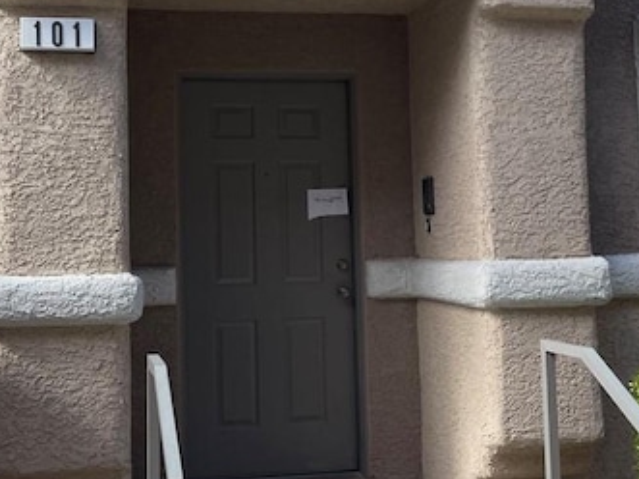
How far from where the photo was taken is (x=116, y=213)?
371 centimetres

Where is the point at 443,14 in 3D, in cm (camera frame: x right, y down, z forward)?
(62, -114, 450)

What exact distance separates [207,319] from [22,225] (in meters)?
1.40

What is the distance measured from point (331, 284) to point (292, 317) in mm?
278

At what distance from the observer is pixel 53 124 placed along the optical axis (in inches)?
143

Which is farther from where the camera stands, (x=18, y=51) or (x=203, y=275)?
(x=203, y=275)

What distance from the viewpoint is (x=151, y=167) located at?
453 centimetres

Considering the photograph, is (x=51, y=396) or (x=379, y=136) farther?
(x=379, y=136)

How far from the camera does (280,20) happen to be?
472 cm

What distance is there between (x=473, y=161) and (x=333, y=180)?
95 cm

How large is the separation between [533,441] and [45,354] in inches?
87.4

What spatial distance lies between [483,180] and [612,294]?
0.97 meters

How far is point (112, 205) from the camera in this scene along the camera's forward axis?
370cm

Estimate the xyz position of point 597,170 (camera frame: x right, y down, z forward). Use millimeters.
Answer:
(1415, -357, 4661)

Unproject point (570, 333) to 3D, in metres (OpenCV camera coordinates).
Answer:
(1.16, 0.43, 4.29)

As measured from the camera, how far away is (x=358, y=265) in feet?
16.1

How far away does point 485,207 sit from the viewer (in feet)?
13.7

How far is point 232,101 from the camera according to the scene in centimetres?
478

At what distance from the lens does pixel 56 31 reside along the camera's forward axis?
3635 mm

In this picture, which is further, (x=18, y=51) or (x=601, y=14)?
(x=601, y=14)

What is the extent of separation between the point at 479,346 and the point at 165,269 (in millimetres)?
1578
